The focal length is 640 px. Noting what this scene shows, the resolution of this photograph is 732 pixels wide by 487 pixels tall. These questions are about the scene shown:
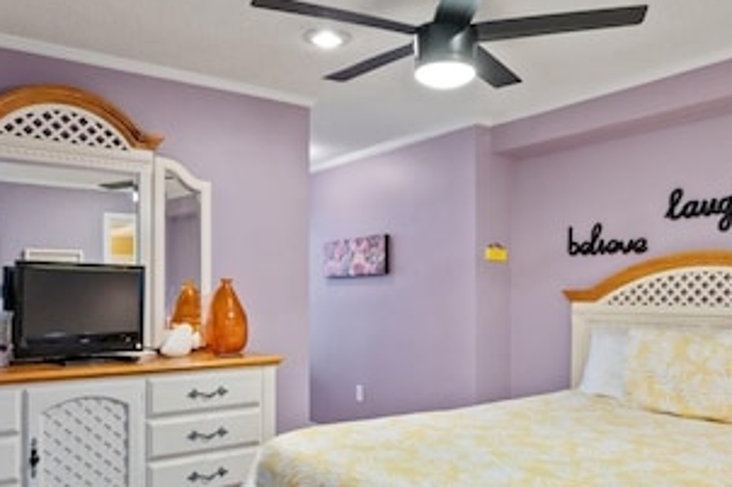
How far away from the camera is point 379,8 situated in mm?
2663

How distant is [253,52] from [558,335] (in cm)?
245

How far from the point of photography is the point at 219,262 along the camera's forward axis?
11.7ft

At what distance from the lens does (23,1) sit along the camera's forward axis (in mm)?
2701

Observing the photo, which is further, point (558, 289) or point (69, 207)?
point (558, 289)

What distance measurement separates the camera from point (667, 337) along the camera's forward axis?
2.94 m

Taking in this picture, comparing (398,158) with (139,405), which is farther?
(398,158)

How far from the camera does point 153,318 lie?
3266 millimetres

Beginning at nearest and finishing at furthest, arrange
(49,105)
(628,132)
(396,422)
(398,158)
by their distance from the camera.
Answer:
(396,422)
(49,105)
(628,132)
(398,158)

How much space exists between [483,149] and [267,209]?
153 cm

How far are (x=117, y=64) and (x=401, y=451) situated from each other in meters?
2.39

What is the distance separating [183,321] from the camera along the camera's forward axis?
10.7ft

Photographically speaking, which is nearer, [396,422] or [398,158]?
[396,422]

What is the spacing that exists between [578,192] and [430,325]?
1378 mm

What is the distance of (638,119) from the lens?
3.46 metres

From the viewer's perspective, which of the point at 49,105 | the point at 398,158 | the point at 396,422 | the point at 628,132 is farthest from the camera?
the point at 398,158

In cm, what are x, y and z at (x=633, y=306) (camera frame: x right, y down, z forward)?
(150, 36, 346)

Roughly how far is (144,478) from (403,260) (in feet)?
8.61

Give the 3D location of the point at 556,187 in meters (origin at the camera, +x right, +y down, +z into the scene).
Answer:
(1.24, -0.34, 4.13)

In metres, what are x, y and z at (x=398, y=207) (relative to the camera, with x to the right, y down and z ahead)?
(0.26, -0.25, 4.89)

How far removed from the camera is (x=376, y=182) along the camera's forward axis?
5.14m

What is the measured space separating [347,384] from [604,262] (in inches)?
97.9

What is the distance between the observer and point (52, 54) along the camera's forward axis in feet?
10.4
